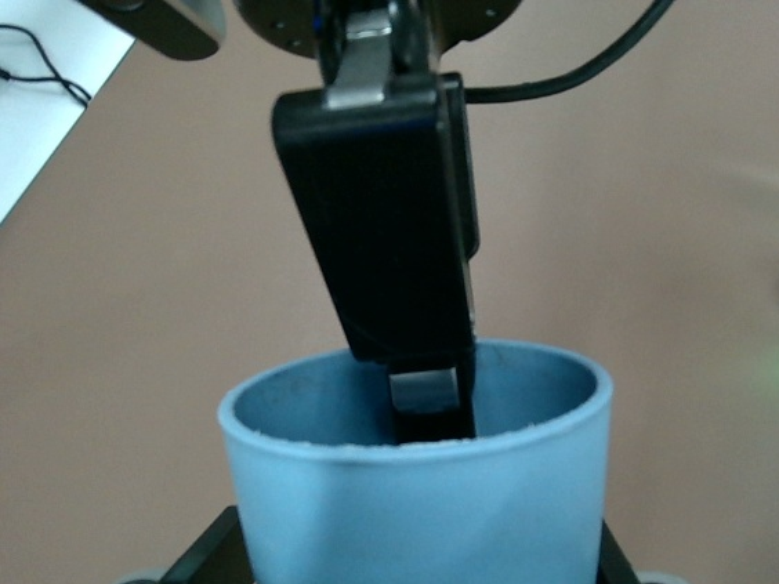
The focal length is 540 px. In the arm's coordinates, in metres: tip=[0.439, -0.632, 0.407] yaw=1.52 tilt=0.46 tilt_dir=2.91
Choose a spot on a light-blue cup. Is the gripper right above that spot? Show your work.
Light-blue cup: at (434, 551)
Where the gripper would land: (412, 539)
Gap right in the picture ≈ 0.002 m
Gap up in the picture ≈ -0.002 m
Picture right, in the arm's axes = (cos(yaw), sin(yaw)) = (cos(1.52), sin(1.52)) = (0.051, 0.999)
Picture up, in the arm's axes = (-sin(yaw), cos(yaw)) = (-0.999, 0.051)
Move = gap right * picture right + gap up * picture up = 0.002 * (0.051, 0.999) + (-0.002) * (-0.999, 0.051) = (0.002, 0.002) m
Goal = tip + move = (0.439, -0.632) + (0.002, 0.002) = (0.441, -0.630) m
Length of the move = sqrt(0.002^2 + 0.002^2) = 0.003 m
Lined up (within 0.02 m)? 0.003 < 0.02, so yes
